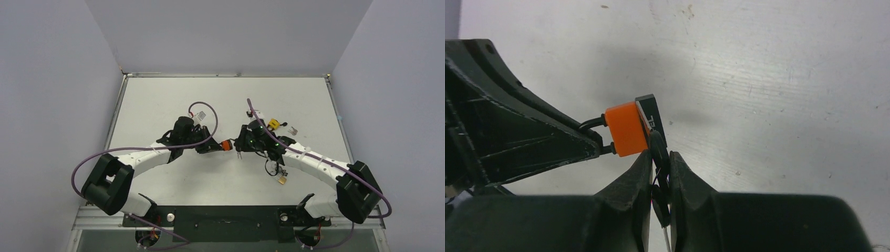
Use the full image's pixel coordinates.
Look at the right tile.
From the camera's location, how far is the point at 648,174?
0.10 m

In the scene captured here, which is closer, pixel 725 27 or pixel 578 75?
pixel 725 27

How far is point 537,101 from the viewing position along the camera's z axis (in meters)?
0.18

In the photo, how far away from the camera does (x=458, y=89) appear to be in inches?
5.66

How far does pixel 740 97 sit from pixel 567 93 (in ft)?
0.83

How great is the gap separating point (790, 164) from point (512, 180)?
0.792 feet

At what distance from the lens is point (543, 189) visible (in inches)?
15.35

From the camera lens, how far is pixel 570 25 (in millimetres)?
346

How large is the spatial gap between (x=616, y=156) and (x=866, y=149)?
269mm

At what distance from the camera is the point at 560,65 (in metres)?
0.36

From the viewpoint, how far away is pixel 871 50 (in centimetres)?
19.6

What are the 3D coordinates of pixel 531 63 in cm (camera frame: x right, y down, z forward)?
(-23.0, -10.5, 39.0)

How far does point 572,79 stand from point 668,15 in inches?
6.79

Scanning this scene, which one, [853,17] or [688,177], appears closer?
[688,177]

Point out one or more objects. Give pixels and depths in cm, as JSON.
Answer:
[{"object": "key", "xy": [658, 154], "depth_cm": 13.0}]

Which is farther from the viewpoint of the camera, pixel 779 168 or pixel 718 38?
pixel 718 38

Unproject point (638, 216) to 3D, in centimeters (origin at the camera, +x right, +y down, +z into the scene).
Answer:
(-0.8, 2.5, 6.4)

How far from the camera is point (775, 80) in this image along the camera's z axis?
229 mm
